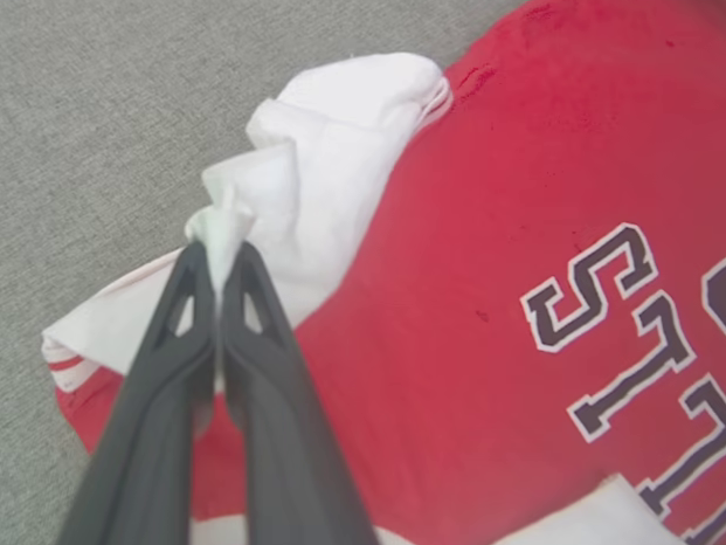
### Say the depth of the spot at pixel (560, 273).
around 24.1 cm

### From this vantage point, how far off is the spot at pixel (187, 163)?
around 22.0 cm

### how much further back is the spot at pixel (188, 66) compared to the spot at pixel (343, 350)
around 3.4 cm

